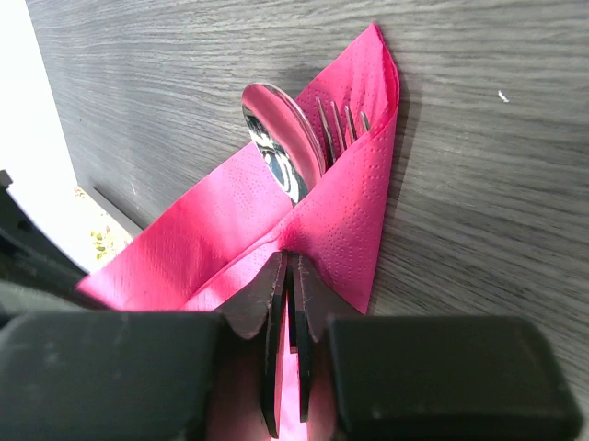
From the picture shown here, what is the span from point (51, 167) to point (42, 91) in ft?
0.35

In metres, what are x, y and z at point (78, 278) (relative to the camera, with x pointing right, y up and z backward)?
(-0.107, -0.029, -0.175)

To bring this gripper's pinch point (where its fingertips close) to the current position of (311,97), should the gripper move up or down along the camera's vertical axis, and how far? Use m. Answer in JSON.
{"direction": "up", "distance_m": 0.058}

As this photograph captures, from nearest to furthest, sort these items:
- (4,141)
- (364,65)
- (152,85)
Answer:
(364,65), (152,85), (4,141)

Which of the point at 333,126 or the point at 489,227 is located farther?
the point at 333,126

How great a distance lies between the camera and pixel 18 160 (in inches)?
19.30

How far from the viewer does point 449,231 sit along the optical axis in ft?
0.33

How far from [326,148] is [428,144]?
0.111ft

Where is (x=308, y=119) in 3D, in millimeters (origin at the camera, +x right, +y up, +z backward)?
(4, 33, -120)

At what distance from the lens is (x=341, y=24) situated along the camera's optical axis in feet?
0.35

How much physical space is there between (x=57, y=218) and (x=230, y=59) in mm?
524

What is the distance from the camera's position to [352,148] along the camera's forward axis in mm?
104

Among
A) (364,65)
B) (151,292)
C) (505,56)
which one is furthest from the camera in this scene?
(151,292)

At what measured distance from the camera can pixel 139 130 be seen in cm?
25.6

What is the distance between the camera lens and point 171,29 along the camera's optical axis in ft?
0.59

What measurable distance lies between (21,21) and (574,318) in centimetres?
60.0

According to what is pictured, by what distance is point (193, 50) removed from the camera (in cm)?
17.1

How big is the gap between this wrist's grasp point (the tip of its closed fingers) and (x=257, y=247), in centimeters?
1.5

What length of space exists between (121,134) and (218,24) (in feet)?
0.58

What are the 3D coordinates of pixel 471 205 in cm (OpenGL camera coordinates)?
(4.6, 0.4, -9.4)

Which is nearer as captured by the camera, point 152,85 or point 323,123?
point 323,123

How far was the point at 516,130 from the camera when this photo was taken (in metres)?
0.08

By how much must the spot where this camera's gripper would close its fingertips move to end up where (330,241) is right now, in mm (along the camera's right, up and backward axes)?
(15, 11, 28)

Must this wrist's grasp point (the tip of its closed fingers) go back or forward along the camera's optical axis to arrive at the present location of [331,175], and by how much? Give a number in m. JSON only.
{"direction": "back", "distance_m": 0.039}

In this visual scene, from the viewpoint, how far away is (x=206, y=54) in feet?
0.54

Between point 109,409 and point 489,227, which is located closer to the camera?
point 109,409

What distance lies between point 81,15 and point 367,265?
0.30 meters
